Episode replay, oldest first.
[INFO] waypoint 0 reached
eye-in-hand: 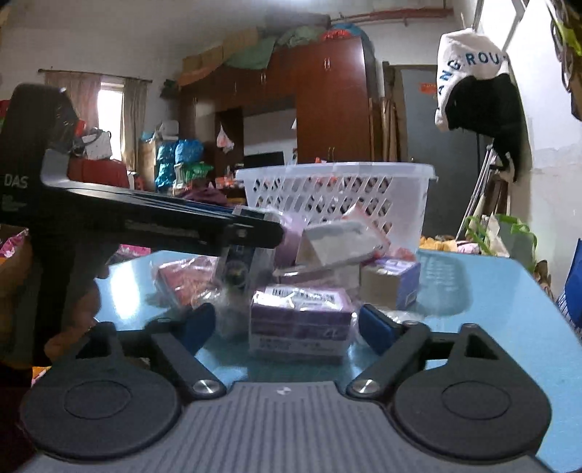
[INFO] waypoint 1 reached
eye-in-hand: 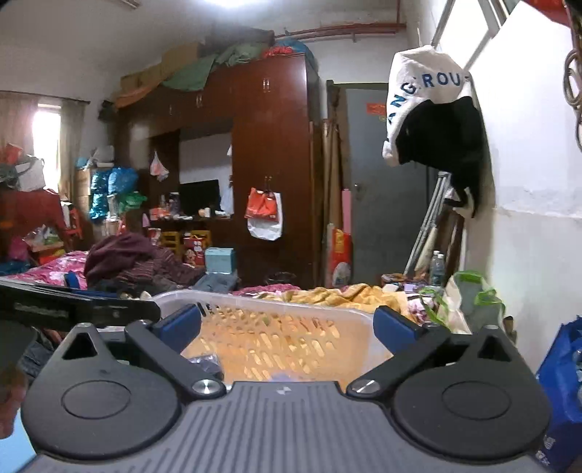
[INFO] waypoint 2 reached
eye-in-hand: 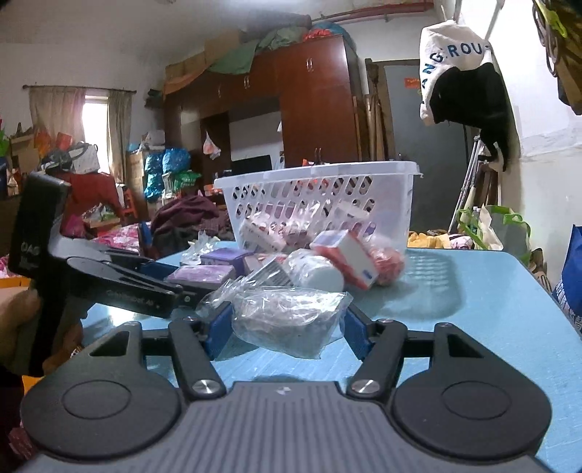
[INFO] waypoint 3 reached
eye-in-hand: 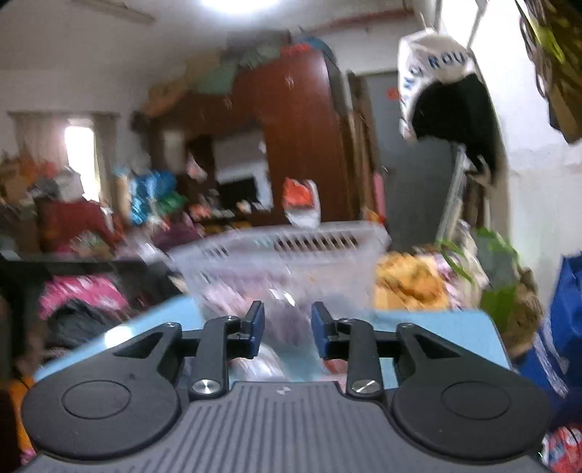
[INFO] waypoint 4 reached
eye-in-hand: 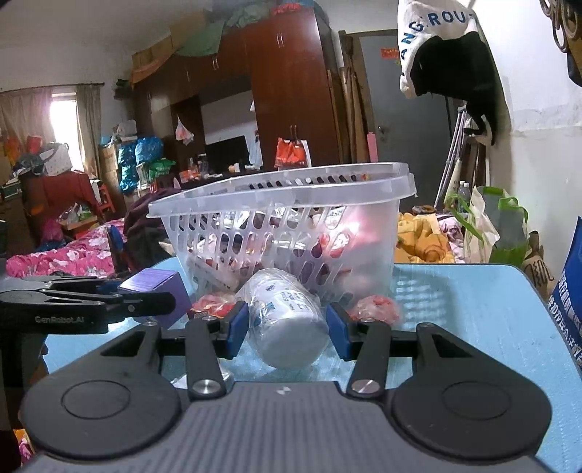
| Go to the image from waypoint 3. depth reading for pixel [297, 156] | 255 centimetres |
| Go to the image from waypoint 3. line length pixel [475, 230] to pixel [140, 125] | 434 centimetres |
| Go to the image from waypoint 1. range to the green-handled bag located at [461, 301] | 59 centimetres |
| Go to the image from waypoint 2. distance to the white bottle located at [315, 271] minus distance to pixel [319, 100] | -217 centimetres |
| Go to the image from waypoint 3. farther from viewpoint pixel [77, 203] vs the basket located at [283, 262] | pixel [77, 203] |
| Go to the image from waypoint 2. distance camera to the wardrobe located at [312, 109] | 245 centimetres |
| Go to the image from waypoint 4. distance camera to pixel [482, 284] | 24 centimetres |
